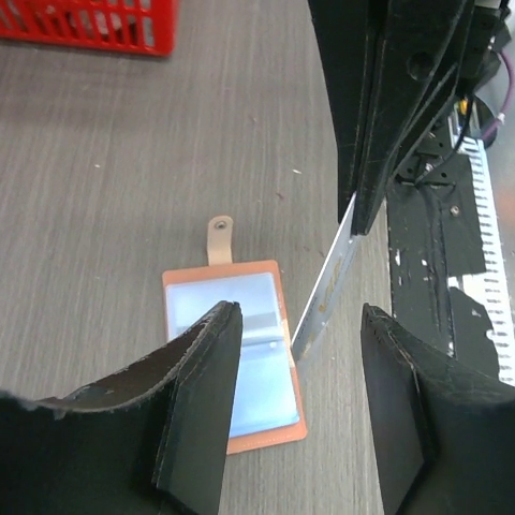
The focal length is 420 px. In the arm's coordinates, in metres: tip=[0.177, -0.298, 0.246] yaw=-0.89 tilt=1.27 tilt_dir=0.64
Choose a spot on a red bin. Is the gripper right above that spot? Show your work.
Red bin: at (118, 26)
Going straight down, the gripper lands at: (262, 380)
Offset right in the picture ≈ -0.159 m
Offset up in the picture ≈ 0.334 m
Picture right, in the arm's axes = (cos(yaw), sin(yaw)) = (cos(-0.89), sin(-0.89)) = (0.629, -0.777)
Picture up, in the arm's axes = (-sin(yaw), cos(yaw)) = (0.777, 0.629)
Move = offset right · picture right + offset up · picture up = -0.159 · (0.629, -0.777) + 0.334 · (0.777, 0.629) = (0.160, 0.334) m
New position = tip + move = (0.177, -0.298) + (0.160, 0.334) = (0.337, 0.036) m
Distance to move = √(0.160² + 0.334²) = 0.370 m
Lined up (within 0.02 m)? 0.370 ≥ 0.02, so no
